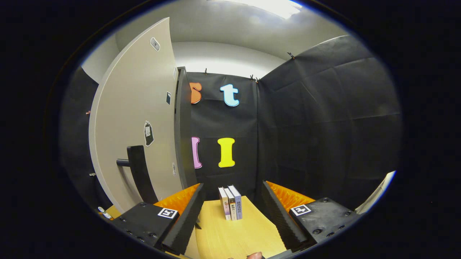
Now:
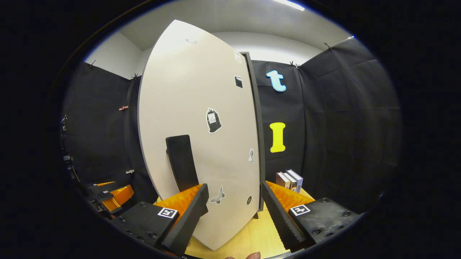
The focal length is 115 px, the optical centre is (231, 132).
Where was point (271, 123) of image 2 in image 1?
[219, 138]
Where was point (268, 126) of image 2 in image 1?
[216, 141]
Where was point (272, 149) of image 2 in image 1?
[220, 164]
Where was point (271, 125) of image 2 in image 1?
[219, 140]
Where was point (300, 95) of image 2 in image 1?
[255, 110]
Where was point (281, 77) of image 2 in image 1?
[235, 91]
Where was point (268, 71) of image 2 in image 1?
[223, 85]
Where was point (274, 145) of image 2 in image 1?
[223, 160]
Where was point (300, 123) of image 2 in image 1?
[252, 138]
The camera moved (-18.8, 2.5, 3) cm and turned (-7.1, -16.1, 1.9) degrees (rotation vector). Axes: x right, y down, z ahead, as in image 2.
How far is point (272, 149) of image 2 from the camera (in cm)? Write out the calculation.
Match in image 1: (220, 164)
Lens distortion: too large to triangulate
Estimated depth ≈ 107.5 cm
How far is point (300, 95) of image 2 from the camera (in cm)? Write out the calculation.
Match in image 1: (255, 110)
Lens distortion: too large to triangulate
Estimated depth ≈ 108.6 cm
